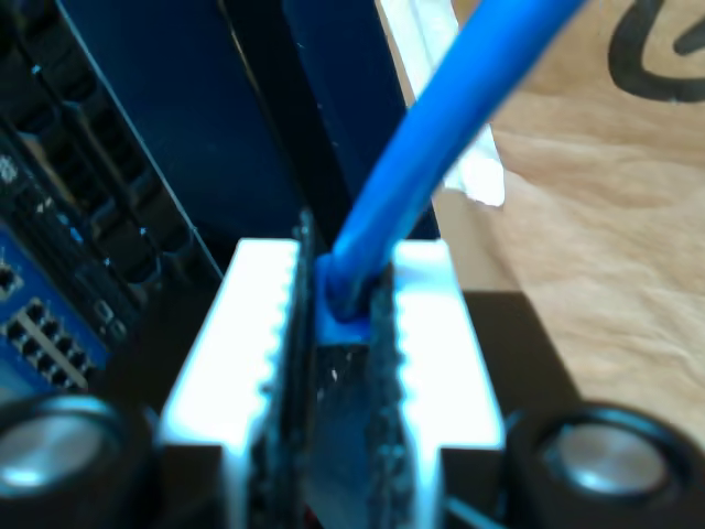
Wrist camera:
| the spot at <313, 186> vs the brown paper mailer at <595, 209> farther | the spot at <313, 186> |
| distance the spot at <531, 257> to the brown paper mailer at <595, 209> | 5 cm |
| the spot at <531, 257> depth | 40 cm |
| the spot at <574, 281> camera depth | 39 cm |
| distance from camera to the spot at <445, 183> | 42 cm |
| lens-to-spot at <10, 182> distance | 35 cm |
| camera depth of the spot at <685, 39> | 27 cm |
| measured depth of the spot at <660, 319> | 37 cm |
